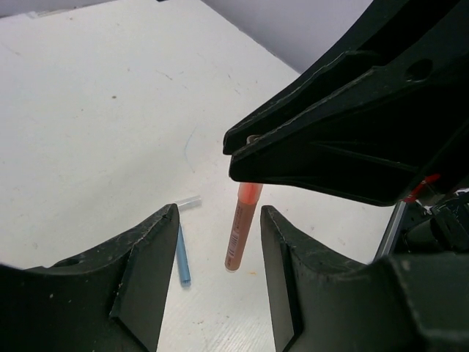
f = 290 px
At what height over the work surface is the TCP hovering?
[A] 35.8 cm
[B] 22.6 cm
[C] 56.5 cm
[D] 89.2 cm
[B]

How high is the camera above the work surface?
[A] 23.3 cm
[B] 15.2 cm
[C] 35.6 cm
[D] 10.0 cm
[C]

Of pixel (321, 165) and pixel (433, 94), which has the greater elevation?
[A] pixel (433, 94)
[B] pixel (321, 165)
[A]

